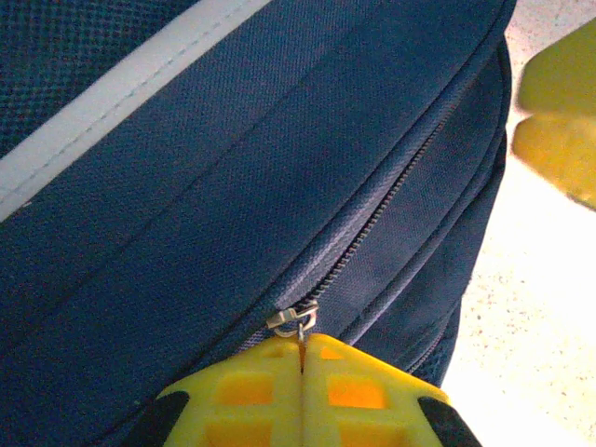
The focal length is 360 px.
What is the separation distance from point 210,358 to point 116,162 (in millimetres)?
51

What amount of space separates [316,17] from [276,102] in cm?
2.9

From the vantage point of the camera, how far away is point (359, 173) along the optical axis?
9.6 centimetres

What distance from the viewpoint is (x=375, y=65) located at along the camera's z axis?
105 mm

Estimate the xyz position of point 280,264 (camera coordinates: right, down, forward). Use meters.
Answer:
(-0.004, 0.010, 0.089)

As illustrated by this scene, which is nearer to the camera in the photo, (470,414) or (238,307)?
(238,307)

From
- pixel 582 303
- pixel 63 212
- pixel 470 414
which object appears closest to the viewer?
pixel 63 212

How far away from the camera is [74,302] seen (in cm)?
8.1

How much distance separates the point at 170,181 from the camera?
8.7 cm

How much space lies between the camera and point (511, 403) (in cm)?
26.1

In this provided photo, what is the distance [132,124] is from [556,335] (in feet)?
1.087

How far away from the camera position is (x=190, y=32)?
9.1 cm

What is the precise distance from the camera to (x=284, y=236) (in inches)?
3.57

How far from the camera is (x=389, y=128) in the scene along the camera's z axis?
101 mm

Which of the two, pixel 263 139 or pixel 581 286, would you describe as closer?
pixel 263 139

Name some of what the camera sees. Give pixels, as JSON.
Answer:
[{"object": "zipper track", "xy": [386, 198]}]

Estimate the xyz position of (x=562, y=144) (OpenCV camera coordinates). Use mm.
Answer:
(106, -31, 144)

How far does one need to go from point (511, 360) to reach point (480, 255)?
0.081 m
